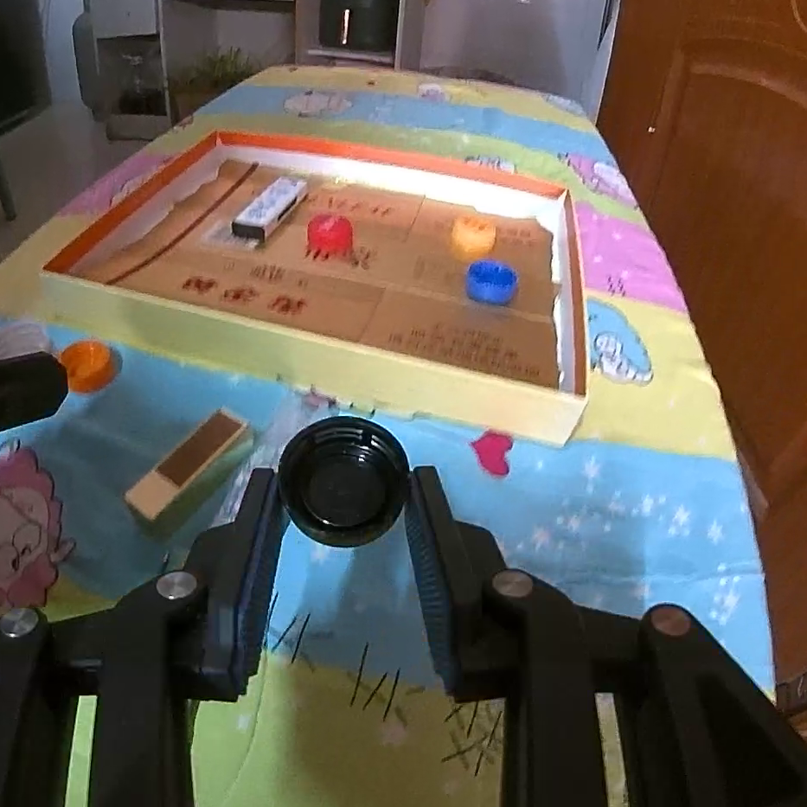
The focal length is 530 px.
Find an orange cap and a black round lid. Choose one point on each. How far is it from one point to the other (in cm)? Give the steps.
Orange cap: pixel (90, 364), depth ≈ 25.1 cm
Black round lid: pixel (344, 470), depth ≈ 12.4 cm
Gap in the image plane ≈ 13.3 cm
Depth gap = 25.1 − 12.4 = 12.7 cm
Total distance = √(gap in the image plane² + depth gap²) = √(13.3² + 12.7²) = 18.4 cm
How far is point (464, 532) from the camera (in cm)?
9.7
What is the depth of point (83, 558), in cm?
18.6
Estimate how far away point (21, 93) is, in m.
2.21
